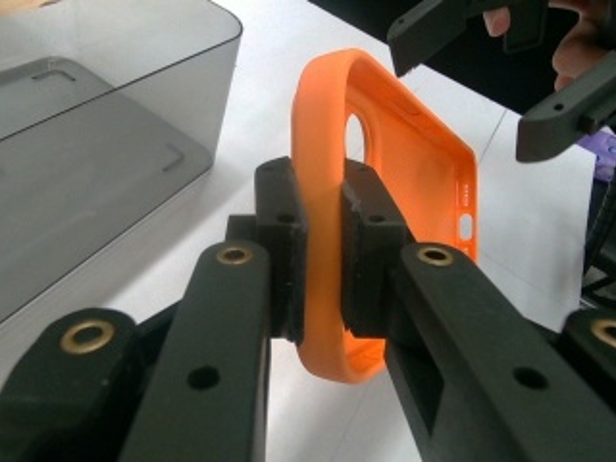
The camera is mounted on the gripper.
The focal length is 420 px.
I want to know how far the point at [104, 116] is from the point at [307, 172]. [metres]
0.107

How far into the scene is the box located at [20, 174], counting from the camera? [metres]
0.143

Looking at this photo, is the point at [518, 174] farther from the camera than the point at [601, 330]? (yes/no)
Yes

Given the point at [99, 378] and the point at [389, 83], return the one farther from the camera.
point at [389, 83]

